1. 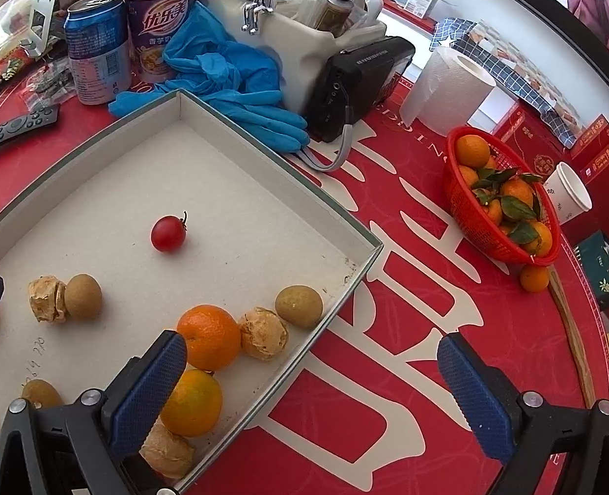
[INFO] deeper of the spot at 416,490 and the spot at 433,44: the spot at 433,44
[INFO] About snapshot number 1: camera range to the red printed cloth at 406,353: 193mm
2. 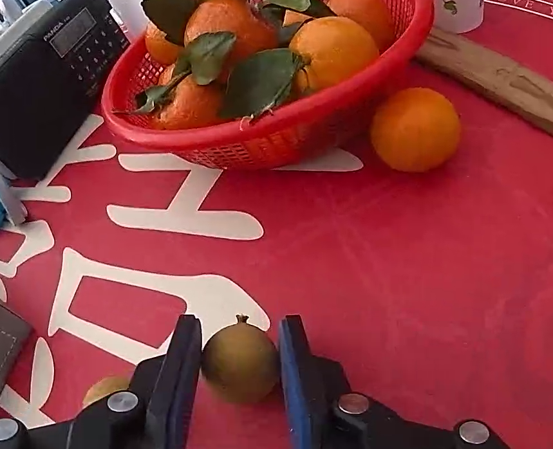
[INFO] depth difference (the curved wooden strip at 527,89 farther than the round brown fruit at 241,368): 38mm
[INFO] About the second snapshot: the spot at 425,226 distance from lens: 140mm
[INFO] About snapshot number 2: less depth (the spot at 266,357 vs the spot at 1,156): the spot at 266,357
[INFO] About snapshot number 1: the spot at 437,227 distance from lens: 257mm
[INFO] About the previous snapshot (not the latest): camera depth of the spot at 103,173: 193mm
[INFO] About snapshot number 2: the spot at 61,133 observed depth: 260mm
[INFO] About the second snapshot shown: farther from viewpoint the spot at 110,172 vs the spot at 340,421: the spot at 110,172
